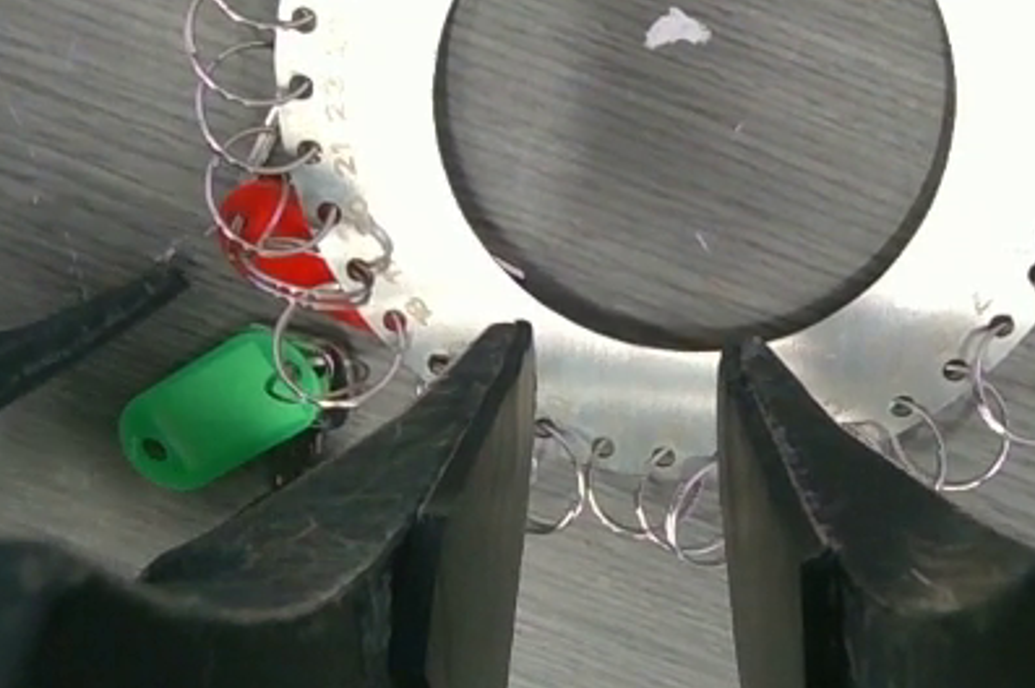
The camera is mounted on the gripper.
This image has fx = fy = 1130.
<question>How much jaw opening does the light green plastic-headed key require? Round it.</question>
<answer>0.02 m.</answer>
